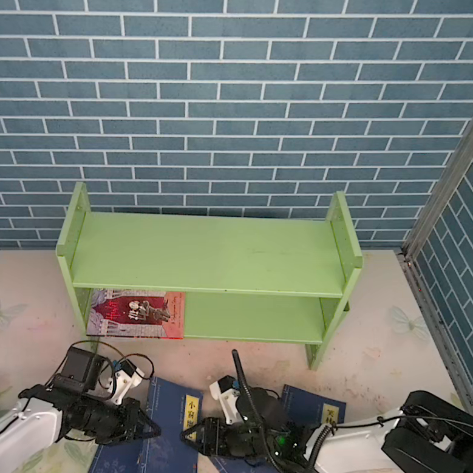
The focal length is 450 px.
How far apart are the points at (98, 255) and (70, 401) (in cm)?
30.6
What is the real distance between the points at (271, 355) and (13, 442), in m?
0.647
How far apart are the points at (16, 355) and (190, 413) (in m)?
0.438
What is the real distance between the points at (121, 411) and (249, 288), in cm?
31.0
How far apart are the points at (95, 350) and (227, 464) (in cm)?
39.3
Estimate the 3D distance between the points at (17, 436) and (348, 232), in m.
0.607
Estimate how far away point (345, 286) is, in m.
0.777
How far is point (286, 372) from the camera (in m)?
1.002
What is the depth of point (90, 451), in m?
0.888
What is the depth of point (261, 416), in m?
0.689
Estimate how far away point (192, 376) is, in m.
0.998
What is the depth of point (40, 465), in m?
0.871
